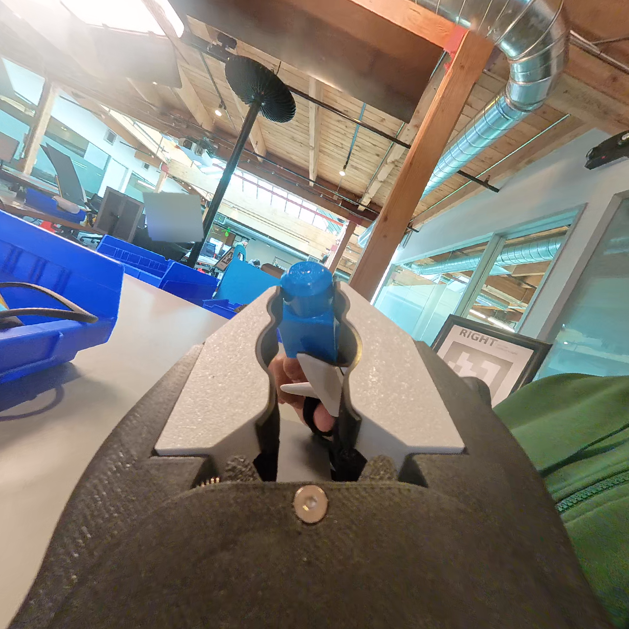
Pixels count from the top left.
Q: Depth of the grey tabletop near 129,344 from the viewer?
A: Somewhere near 34.3 cm.
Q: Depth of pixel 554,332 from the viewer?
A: Somewhere near 190.0 cm.
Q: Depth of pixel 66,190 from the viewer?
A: Somewhere near 227.4 cm.
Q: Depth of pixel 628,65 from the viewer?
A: Somewhere near 172.5 cm.
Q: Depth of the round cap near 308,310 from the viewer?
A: Somewhere near 13.9 cm.
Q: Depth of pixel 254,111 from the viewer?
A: Somewhere near 153.0 cm.
